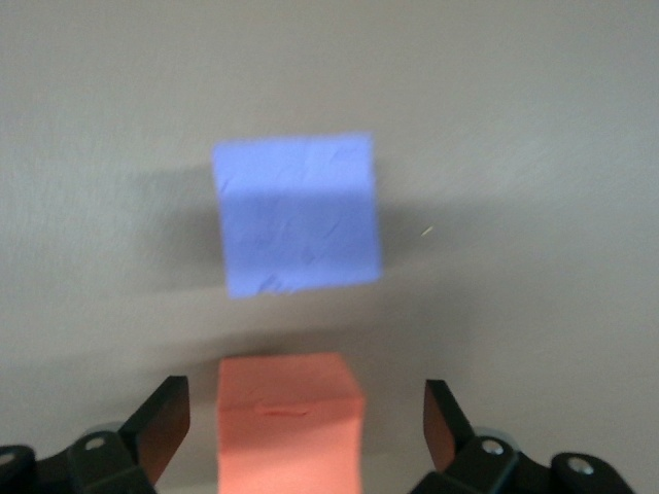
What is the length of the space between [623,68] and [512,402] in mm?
223

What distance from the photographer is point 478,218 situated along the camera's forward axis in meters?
0.237

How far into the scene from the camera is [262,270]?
0.158 m

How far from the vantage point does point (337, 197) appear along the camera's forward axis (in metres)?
0.161

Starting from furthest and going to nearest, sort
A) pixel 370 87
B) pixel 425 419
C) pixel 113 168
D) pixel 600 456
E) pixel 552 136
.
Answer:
1. pixel 600 456
2. pixel 552 136
3. pixel 370 87
4. pixel 113 168
5. pixel 425 419

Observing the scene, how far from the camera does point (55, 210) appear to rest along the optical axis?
19.0 centimetres

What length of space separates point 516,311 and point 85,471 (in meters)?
0.231

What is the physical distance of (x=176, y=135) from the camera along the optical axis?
0.199 m

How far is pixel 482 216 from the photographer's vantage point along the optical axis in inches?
9.35

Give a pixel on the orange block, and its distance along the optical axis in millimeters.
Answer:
(291, 418), 163 millimeters

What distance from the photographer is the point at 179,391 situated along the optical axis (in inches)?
5.59

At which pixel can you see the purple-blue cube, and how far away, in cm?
(299, 214), 15.9 cm

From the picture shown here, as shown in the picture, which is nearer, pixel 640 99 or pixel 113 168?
pixel 113 168

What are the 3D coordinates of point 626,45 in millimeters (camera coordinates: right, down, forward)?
(184, -129, 248)

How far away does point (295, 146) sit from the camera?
15.5 centimetres

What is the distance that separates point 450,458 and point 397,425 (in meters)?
0.131

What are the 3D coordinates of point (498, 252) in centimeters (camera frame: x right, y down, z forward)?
(10.1, 0.1, 24.2)

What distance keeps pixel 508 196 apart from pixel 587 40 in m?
0.108

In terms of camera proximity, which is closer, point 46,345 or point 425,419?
point 425,419
